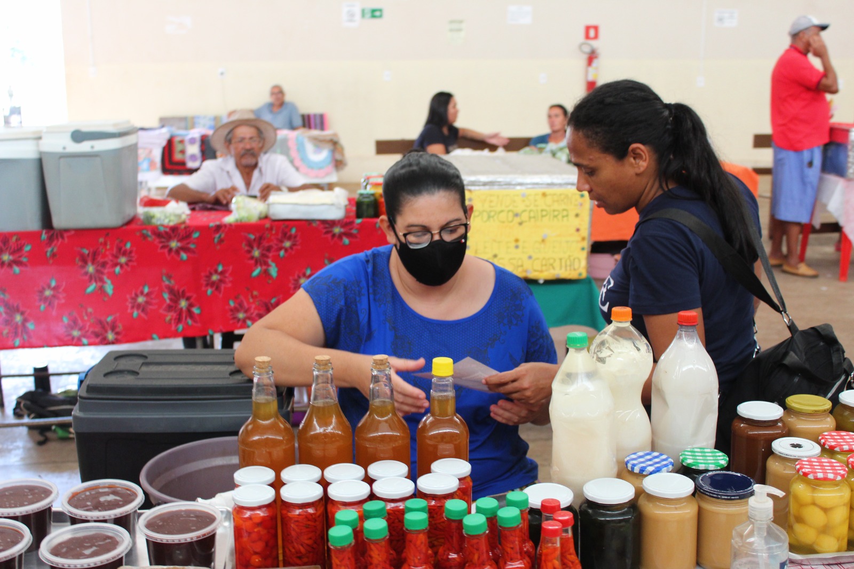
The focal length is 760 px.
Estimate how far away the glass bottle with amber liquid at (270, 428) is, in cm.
134.5
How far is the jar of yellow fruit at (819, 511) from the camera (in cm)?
129.1
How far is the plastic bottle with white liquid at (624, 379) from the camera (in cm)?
138.9
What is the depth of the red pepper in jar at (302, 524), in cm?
120.3
